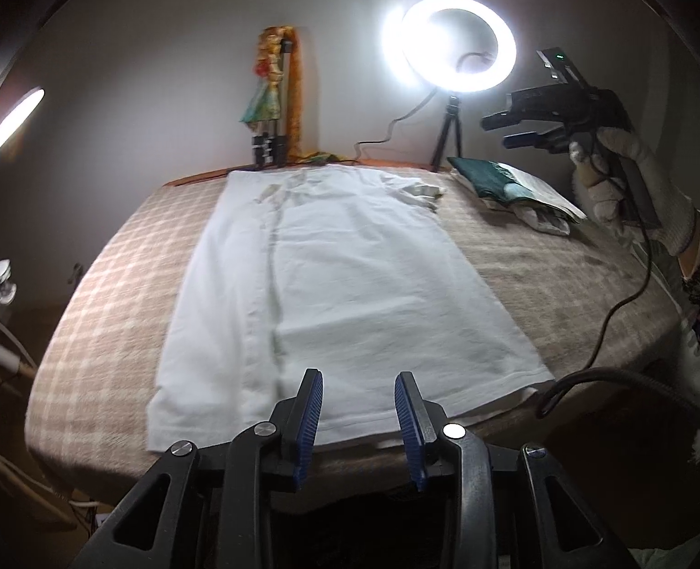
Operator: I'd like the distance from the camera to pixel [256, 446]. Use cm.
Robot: about 6.9 cm
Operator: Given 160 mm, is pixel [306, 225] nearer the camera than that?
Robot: no
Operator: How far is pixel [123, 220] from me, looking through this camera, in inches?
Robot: about 22.9 in
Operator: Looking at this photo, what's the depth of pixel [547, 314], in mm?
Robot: about 256 mm
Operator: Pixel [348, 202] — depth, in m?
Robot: about 0.404 m
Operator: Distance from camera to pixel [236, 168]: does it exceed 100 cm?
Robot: no
